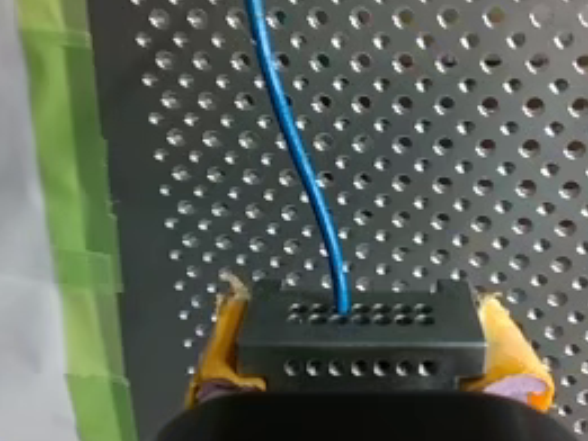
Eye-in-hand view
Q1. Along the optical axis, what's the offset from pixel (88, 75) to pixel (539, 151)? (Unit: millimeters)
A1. -51

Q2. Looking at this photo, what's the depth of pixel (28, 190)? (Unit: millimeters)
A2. 405

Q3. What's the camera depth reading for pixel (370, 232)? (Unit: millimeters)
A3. 353

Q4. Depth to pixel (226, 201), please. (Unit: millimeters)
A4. 369

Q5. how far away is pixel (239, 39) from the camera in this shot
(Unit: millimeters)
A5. 332

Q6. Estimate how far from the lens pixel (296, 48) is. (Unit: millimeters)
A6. 325

